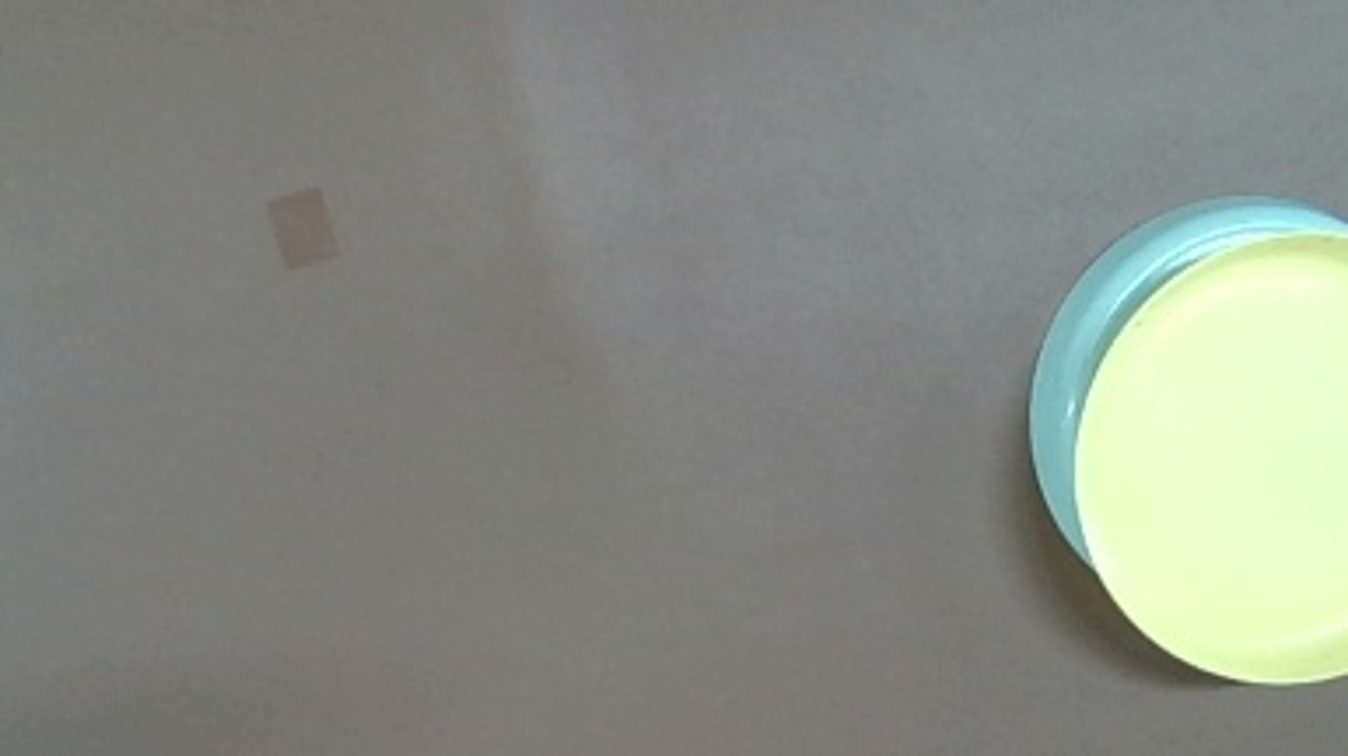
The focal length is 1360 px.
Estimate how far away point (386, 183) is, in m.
0.563
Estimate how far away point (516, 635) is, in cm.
58.7
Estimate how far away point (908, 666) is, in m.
0.592
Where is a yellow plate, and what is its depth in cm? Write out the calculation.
Location: (1297, 449)
Edges: (1297, 236), (1297, 680)
Apparent size = 680 − 236 = 444 px
Actual size ≈ 18.3 cm
Depth = focal length × actual size / apparent size = 1360 × 18.3 / 444 = 56.1 cm
